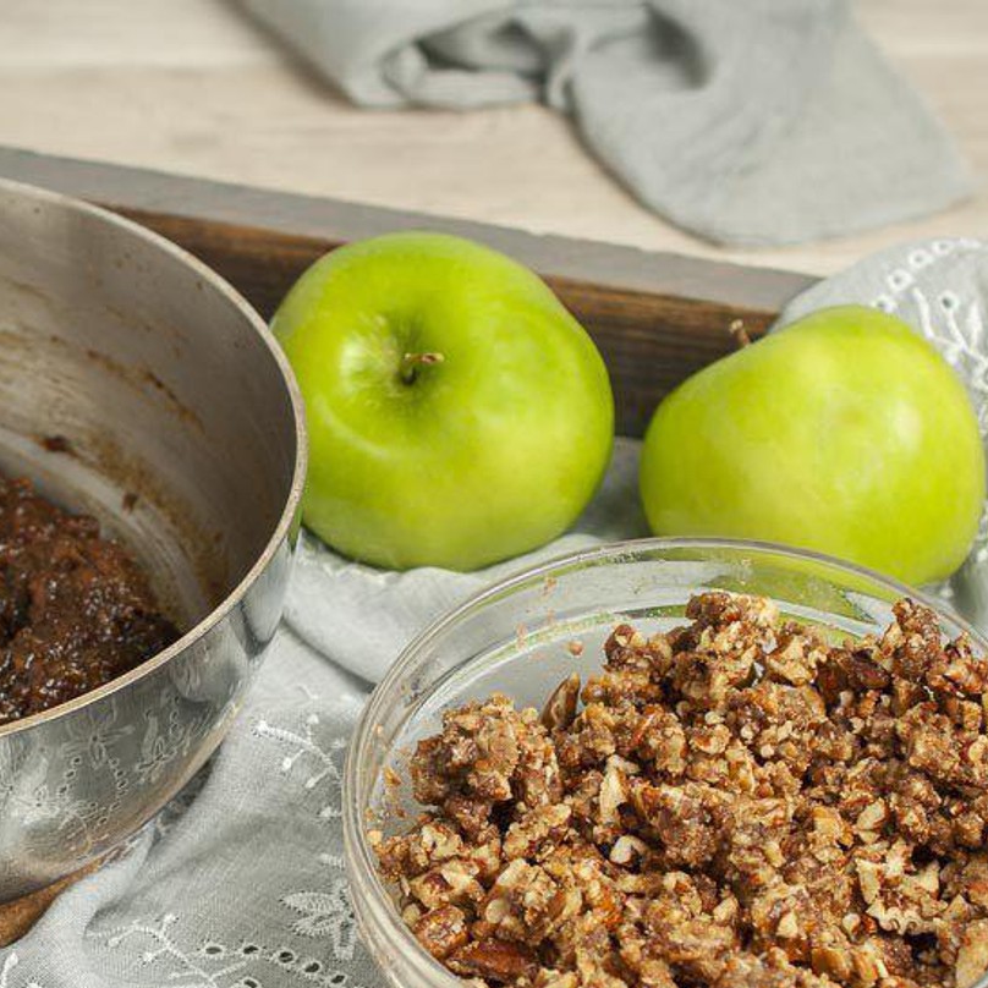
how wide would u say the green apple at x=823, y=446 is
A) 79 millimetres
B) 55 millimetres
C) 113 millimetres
A
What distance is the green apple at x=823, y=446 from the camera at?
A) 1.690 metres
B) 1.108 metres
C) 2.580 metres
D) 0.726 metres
D
